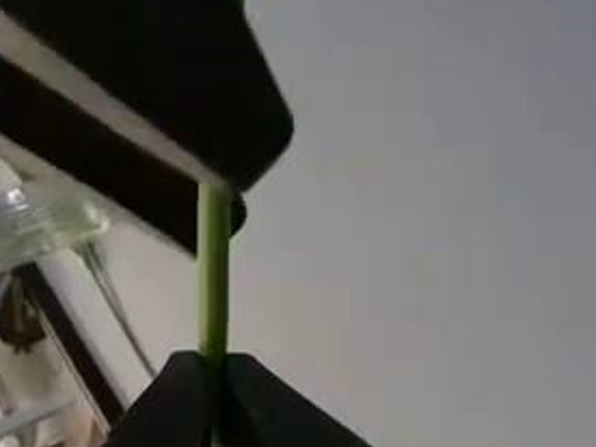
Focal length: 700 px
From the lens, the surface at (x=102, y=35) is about 7.3 centimeters away.
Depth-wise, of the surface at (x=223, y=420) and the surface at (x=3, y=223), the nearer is the surface at (x=223, y=420).
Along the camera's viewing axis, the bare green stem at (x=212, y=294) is 9.9 centimeters out.
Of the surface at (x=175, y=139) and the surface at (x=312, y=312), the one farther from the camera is the surface at (x=312, y=312).
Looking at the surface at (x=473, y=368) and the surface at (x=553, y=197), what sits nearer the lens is the surface at (x=553, y=197).
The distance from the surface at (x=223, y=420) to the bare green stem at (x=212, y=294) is 1.8 centimeters.
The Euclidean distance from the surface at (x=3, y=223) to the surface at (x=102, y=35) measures 39.1 centimeters.
